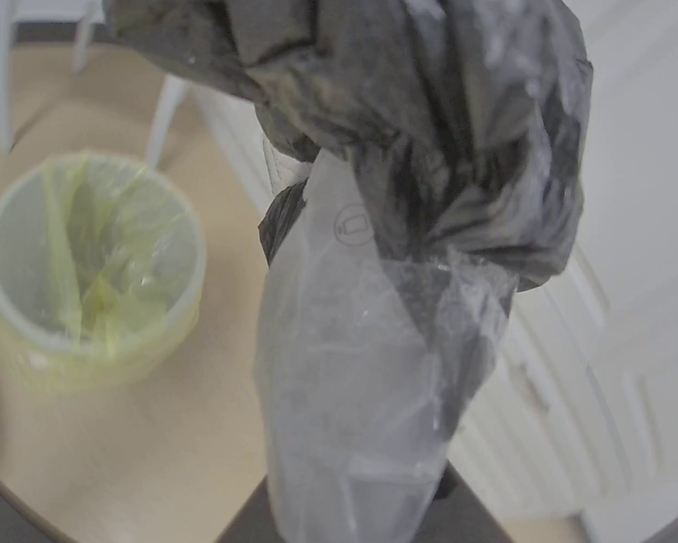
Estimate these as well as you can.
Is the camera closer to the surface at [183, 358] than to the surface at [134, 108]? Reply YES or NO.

YES.

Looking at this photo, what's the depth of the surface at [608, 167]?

258 mm.

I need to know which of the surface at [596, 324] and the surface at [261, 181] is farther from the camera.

The surface at [261, 181].

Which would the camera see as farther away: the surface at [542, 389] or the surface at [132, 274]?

The surface at [542, 389].

